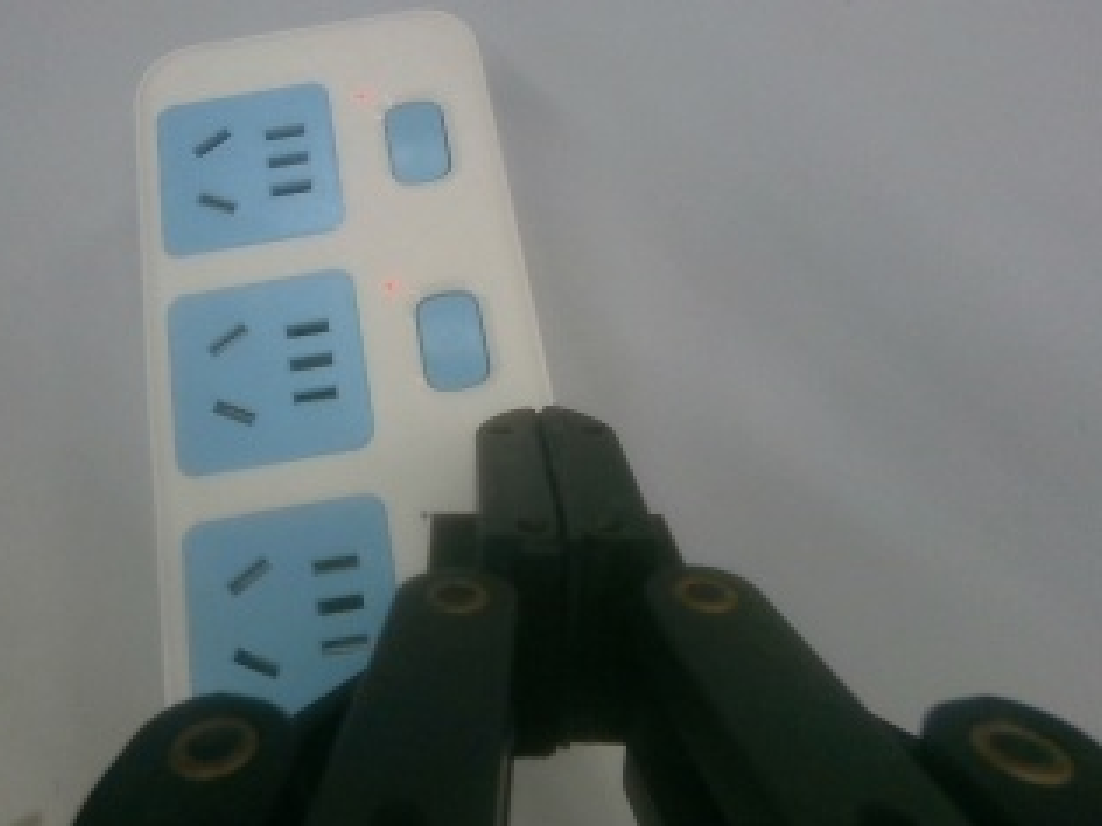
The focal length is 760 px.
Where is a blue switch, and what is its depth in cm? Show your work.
Pixel: (449, 316)
Edges: (444, 294), (460, 390)
Span in the image = sqrt((460 - 444)^2 + (390 - 294)^2) = 97 px
Real span ≈ 1.8 cm
Depth = focal length * real span / span in the image = 760 * 1.8 / 97 = 14.1 cm
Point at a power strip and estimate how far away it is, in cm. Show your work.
Pixel: (344, 327)
Edges: (152, 372), (539, 352)
Span in the image = sqrt((539 - 152)^2 + (372 - 352)^2) = 388 px
Real span ≈ 6.9 cm
Depth = focal length * real span / span in the image = 760 * 6.9 / 388 = 13.5 cm
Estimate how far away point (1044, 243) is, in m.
0.169
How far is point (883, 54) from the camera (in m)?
0.183
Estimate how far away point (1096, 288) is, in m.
0.165
